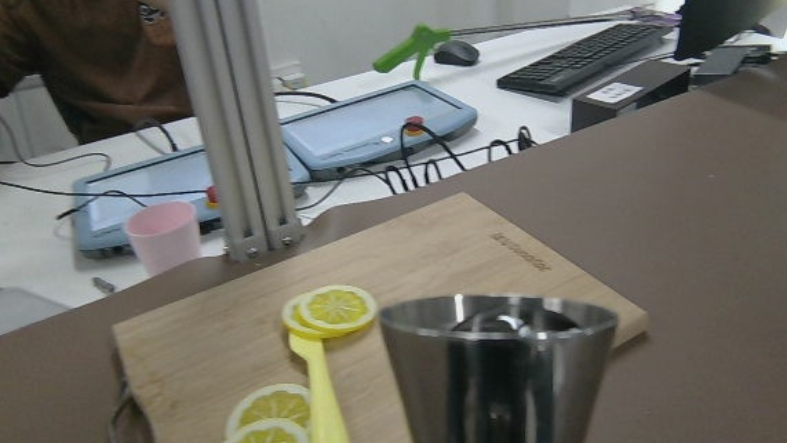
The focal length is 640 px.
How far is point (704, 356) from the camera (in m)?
0.452
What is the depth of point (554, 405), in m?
0.112
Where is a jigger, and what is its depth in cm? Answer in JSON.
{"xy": [498, 371], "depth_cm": 10.9}
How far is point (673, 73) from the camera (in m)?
1.060
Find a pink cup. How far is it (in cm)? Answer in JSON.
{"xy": [163, 229], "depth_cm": 75.4}
